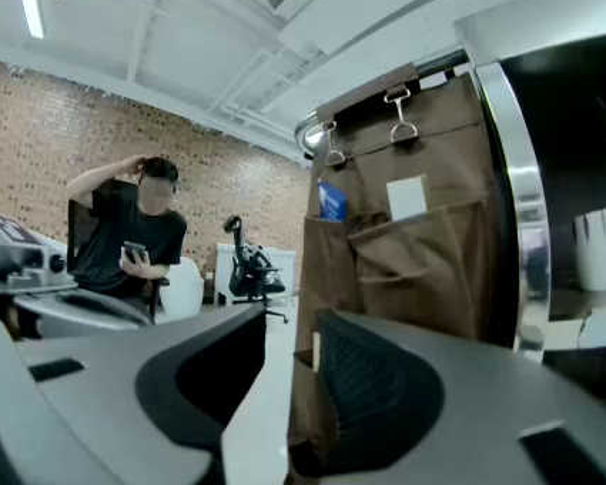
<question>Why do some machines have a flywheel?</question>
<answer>A flywheel stores spinning energy, which helps keep the machine's speed steady.</answer>
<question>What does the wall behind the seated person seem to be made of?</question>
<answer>Brick</answer>
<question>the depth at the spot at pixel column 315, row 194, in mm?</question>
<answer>352 millimetres</answer>
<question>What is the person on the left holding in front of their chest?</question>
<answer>A phone</answer>
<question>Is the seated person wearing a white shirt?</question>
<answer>No, it's black.</answer>
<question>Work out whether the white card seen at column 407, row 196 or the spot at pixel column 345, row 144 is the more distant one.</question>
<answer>The spot at pixel column 345, row 144</answer>
